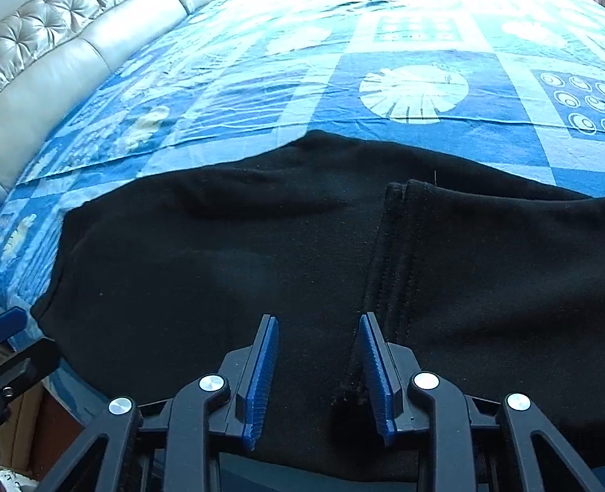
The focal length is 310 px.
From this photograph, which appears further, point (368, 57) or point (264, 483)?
point (368, 57)

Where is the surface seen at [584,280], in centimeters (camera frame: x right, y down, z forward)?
(14.6, 1.8, 11.2)

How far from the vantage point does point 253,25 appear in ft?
2.141

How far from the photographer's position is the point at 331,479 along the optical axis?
12.6 cm

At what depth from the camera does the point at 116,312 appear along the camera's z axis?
196 millimetres

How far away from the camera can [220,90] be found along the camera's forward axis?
16.75 inches

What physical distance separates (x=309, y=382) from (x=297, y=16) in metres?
0.767

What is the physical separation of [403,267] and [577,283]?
0.098 metres

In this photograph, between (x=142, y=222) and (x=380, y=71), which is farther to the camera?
(x=380, y=71)

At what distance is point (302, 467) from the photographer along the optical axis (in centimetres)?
11.9

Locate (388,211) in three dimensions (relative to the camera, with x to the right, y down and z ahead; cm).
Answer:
(5.0, -2.0, 17.5)

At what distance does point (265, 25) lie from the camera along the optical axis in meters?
0.616

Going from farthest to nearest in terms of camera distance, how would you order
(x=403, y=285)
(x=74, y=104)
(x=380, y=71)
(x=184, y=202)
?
(x=74, y=104) > (x=380, y=71) > (x=184, y=202) > (x=403, y=285)

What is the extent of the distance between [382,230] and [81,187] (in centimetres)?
47.5

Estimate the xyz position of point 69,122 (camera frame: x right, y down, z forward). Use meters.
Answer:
(-0.736, -0.383, 0.719)

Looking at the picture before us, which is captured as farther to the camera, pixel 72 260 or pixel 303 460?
pixel 72 260

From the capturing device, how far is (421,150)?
20.1 cm

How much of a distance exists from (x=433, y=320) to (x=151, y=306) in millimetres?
174

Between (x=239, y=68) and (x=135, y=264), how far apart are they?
403mm

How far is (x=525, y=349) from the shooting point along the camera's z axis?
0.114 m

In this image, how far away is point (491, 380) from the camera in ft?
0.372

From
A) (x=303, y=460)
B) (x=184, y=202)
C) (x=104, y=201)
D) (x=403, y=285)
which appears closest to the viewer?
(x=303, y=460)

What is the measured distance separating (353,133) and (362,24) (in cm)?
36.8
